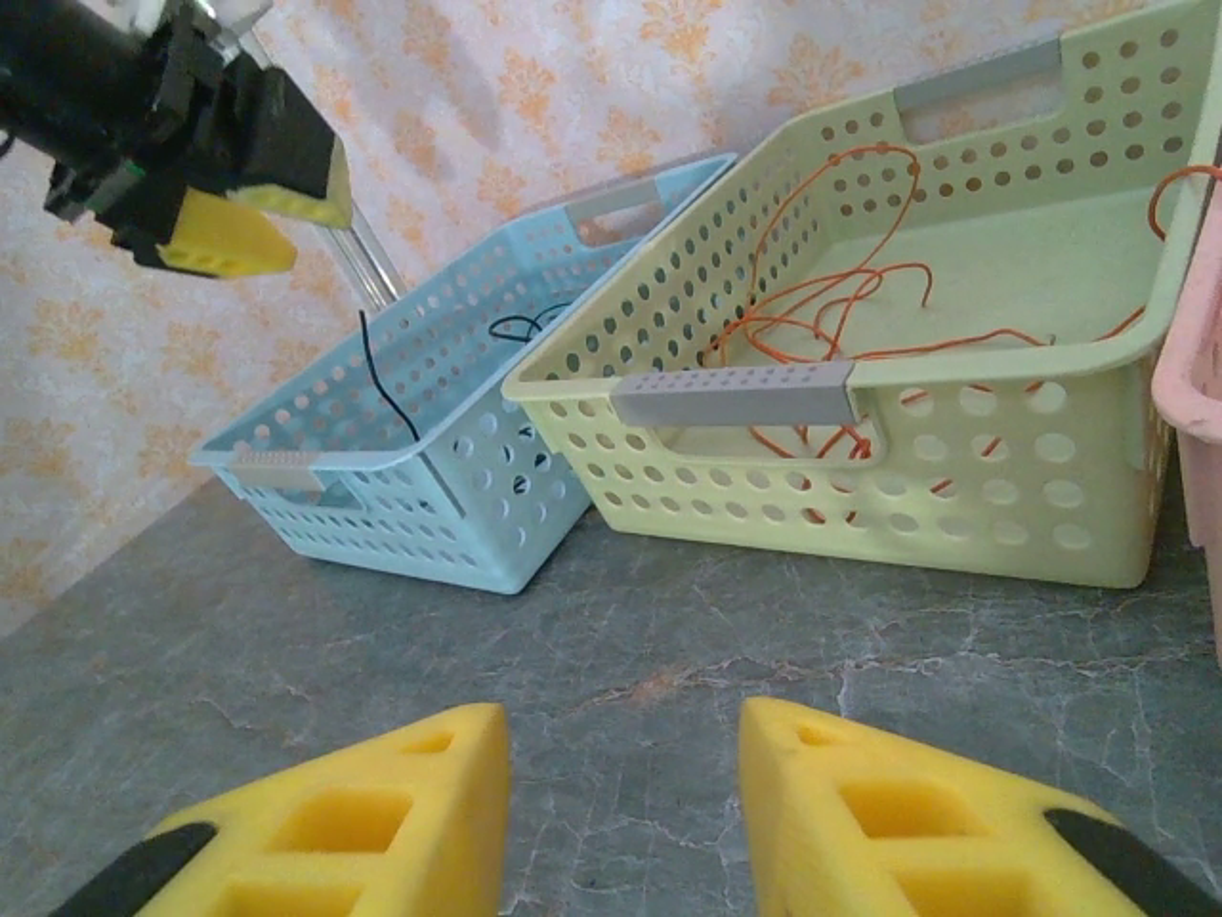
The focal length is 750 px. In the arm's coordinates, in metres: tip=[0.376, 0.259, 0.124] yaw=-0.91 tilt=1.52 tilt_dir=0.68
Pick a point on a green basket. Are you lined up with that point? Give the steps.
Green basket: at (860, 476)
Spot straight below the gripper: below the picture
Gap right in the picture: about 0.050 m
Gap up in the picture: about 0.122 m
Picture right, in the arm's axes = (cos(yaw), sin(yaw)) = (cos(-0.91), sin(-0.91)) = (0.614, -0.790)
Picture up, in the arm's axes = (-sin(yaw), cos(yaw)) = (0.790, 0.614)
Move = gap right * picture right + gap up * picture up = 0.050 * (0.614, -0.790) + 0.122 * (0.790, 0.614) = (0.127, 0.035) m
New position = tip + move = (0.376, 0.259) + (0.127, 0.035) = (0.503, 0.294) m
Length of the move = sqrt(0.127^2 + 0.035^2) = 0.132 m
Lined up (within 0.02 m)? 0.132 >= 0.02, so no
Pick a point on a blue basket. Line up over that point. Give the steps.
Blue basket: at (380, 490)
Spot straight below the gripper: below the picture
Gap right in the picture: about -0.116 m
Gap up in the picture: about 0.184 m
Picture right, in the arm's axes = (cos(yaw), sin(yaw)) = (cos(-0.91), sin(-0.91)) = (0.614, -0.790)
Picture up, in the arm's axes = (-sin(yaw), cos(yaw)) = (0.790, 0.614)
Move = gap right * picture right + gap up * picture up = -0.116 * (0.614, -0.790) + 0.184 * (0.790, 0.614) = (0.074, 0.205) m
New position = tip + move = (0.376, 0.259) + (0.074, 0.205) = (0.450, 0.464) m
Length of the move = sqrt(0.074^2 + 0.205^2) = 0.218 m
Lined up before the move (within 0.02 m)? 0.218 >= 0.02, so no
